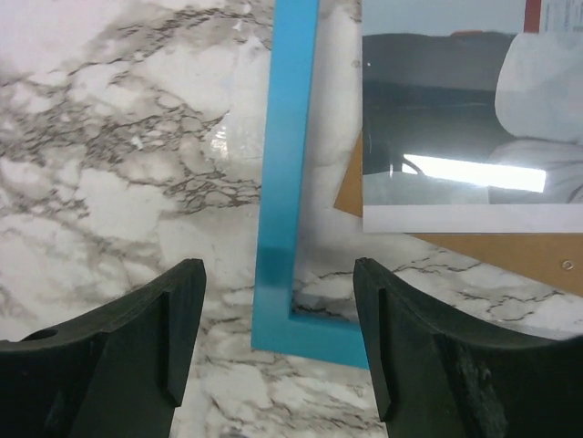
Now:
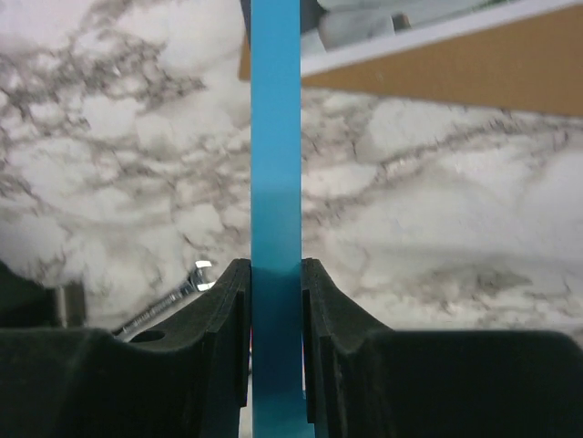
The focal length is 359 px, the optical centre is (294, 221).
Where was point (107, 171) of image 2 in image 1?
[109, 283]
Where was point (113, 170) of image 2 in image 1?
[118, 284]
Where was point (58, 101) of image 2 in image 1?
[43, 164]
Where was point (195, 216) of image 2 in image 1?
[231, 379]
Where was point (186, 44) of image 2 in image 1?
[255, 126]
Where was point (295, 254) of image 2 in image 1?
moved
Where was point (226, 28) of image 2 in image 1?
[327, 117]
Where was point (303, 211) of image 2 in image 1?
hidden
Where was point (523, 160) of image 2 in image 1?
out of view
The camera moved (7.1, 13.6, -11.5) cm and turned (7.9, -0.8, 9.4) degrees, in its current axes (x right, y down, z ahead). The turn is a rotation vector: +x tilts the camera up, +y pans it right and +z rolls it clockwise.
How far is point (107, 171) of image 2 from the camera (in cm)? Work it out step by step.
Match in image 1: (109, 283)
Lens distortion: small
With the camera's turn undone = (109, 283) rotated by (-7.9, 0.8, -9.4) degrees = (125, 365)
Parallax in y = 365 - 171 = 194 px
Pixels from centre = 365 - 221 = 144 px
Depth = (focal length × move down - pixels from centre × move ahead) / parallax = (359 × 13.6 - 144 × (-11.5)) / 194 = (4882.4 - (-1656)) / 194 = 6538.4 / 194 = 33.7 cm
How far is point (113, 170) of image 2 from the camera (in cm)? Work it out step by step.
Match in image 1: (118, 284)
Lens distortion: small
With the camera's turn undone = (118, 284) rotated by (-7.9, 0.8, -9.4) degrees = (134, 365)
Parallax in y = 365 - 170 = 195 px
Pixels from centre = 365 - 221 = 144 px
Depth = (focal length × move down - pixels from centre × move ahead) / parallax = (359 × 13.6 - 144 × (-11.5)) / 195 = (4882.4 - (-1656)) / 195 = 6538.4 / 195 = 33.5 cm
